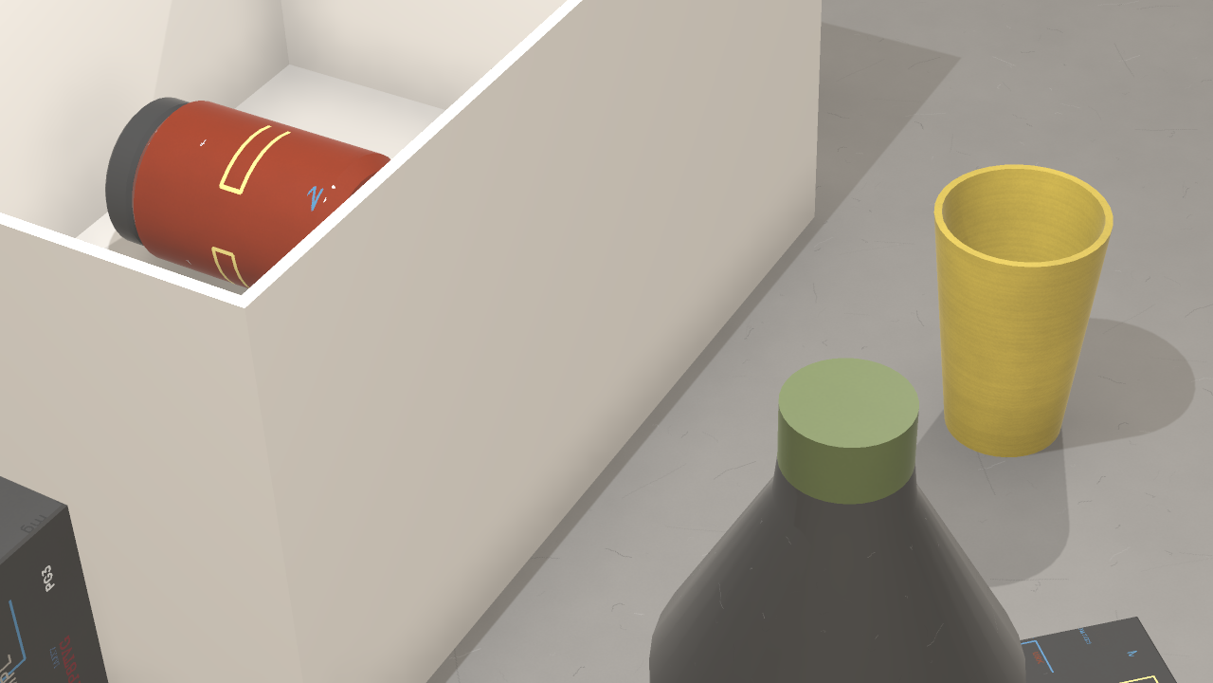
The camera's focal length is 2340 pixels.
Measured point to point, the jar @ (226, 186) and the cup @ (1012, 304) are 340 millimetres apart.
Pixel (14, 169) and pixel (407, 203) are 348 millimetres apart.
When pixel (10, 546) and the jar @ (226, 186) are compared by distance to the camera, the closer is pixel (10, 546).
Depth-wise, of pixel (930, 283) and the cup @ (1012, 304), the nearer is the cup @ (1012, 304).
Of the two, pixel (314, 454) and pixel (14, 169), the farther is pixel (14, 169).
